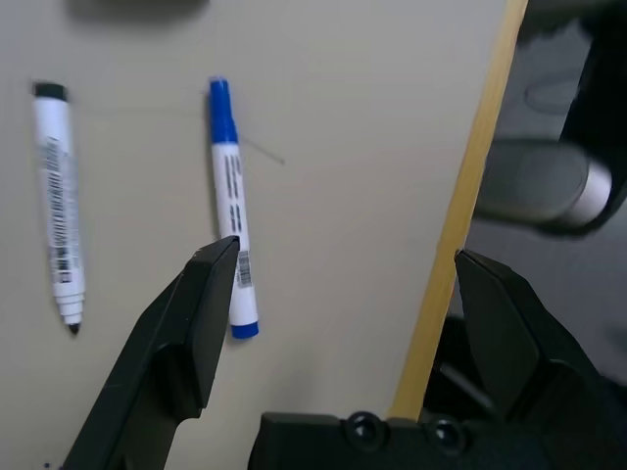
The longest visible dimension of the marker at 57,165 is 12 cm.
